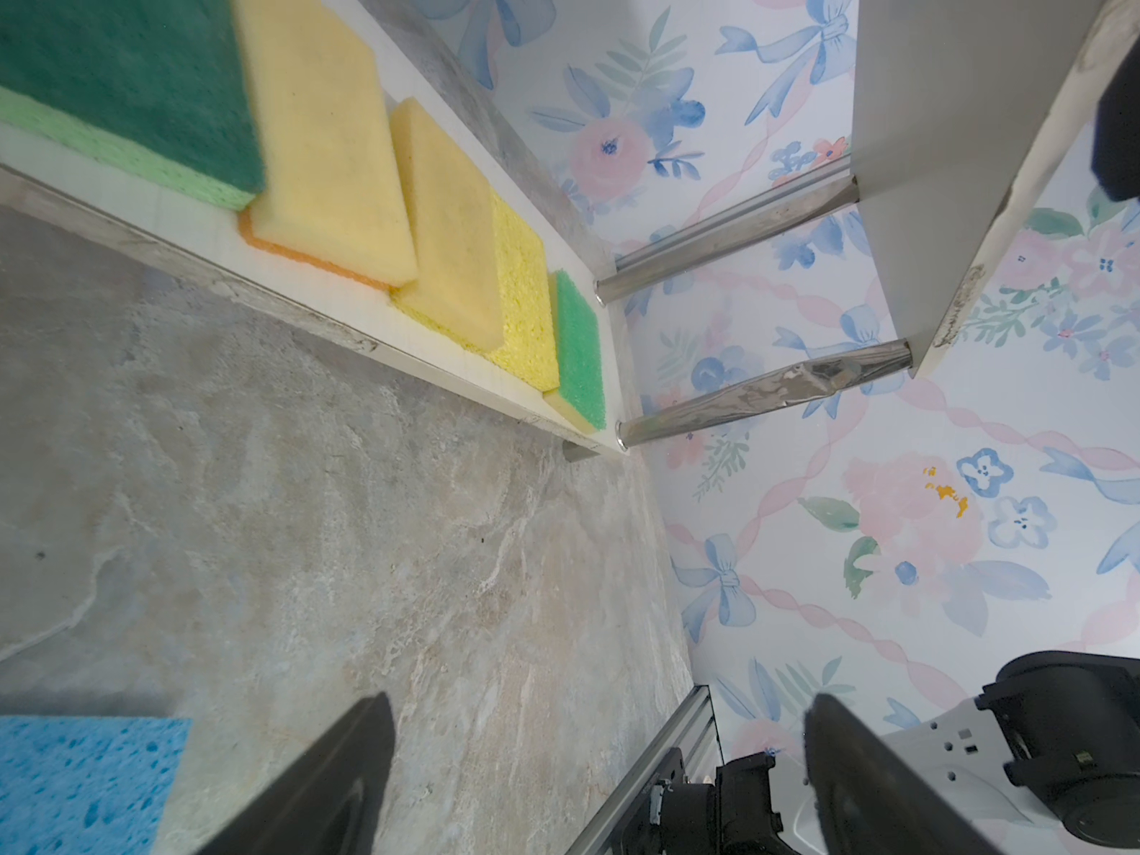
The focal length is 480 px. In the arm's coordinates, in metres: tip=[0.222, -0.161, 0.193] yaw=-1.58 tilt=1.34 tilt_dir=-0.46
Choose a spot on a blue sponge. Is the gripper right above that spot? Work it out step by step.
Blue sponge: pixel (35, 790)
Where the gripper would land: (130, 760)
Error right in the image ≈ -0.020 m
Error up in the image ≈ -0.008 m
Image right, in the arm's axes = (cos(yaw), sin(yaw)) = (cos(-1.58), sin(-1.58)) = (-0.009, -1.000)
Image up, in the arm's axes = (-sin(yaw), cos(yaw)) = (1.000, -0.009)
Move = error right * image right + error up * image up = -0.020 * (-0.009, -1.000) + (-0.008) * (1.000, -0.009) = (-0.008, 0.020) m
Target = tip + move = (0.222, -0.161) + (-0.008, 0.020) = (0.214, -0.141) m
Length of the move = sqrt((-0.008)^2 + 0.020^2) = 0.022 m
Lined up (within 0.02 m)? 0.022 >= 0.02, so no
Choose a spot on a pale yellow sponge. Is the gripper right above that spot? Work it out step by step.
Pale yellow sponge: pixel (453, 295)
Where the gripper would land: (130, 760)
Error right in the image ≈ 0.023 m
Error up in the image ≈ 0.198 m
Image right, in the arm's axes = (cos(yaw), sin(yaw)) = (cos(-1.58), sin(-1.58)) = (-0.009, -1.000)
Image up, in the arm's axes = (-sin(yaw), cos(yaw)) = (1.000, -0.009)
Move = error right * image right + error up * image up = 0.023 * (-0.009, -1.000) + 0.198 * (1.000, -0.009) = (0.198, -0.025) m
Target = tip + move = (0.222, -0.161) + (0.198, -0.025) = (0.420, -0.186) m
Length of the move = sqrt(0.198^2 + (-0.025)^2) = 0.200 m
Lined up (within 0.02 m)? 0.200 >= 0.02, so no
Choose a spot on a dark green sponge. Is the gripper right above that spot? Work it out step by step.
Dark green sponge: pixel (117, 76)
Where the gripper would land: (130, 760)
Error right in the image ≈ -0.105 m
Error up in the image ≈ 0.150 m
Image right, in the arm's axes = (cos(yaw), sin(yaw)) = (cos(-1.58), sin(-1.58)) = (-0.009, -1.000)
Image up, in the arm's axes = (-sin(yaw), cos(yaw)) = (1.000, -0.009)
Move = error right * image right + error up * image up = -0.105 * (-0.009, -1.000) + 0.150 * (1.000, -0.009) = (0.151, 0.104) m
Target = tip + move = (0.222, -0.161) + (0.151, 0.104) = (0.373, -0.057) m
Length of the move = sqrt(0.151^2 + 0.104^2) = 0.183 m
Lined up (within 0.02 m)? 0.183 >= 0.02, so no
